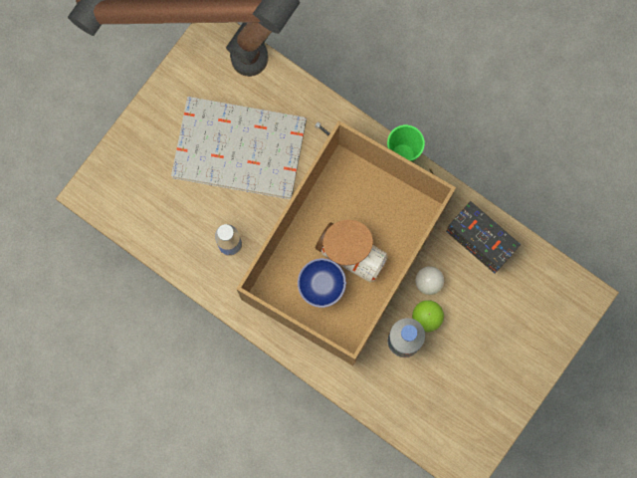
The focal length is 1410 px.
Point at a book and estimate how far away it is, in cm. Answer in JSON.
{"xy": [239, 147], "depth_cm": 286.0}
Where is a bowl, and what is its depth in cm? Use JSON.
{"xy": [321, 283], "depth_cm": 277.8}
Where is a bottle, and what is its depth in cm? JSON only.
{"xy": [228, 240], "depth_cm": 271.2}
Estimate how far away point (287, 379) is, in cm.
356.6
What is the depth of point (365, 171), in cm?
287.2
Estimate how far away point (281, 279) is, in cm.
283.6
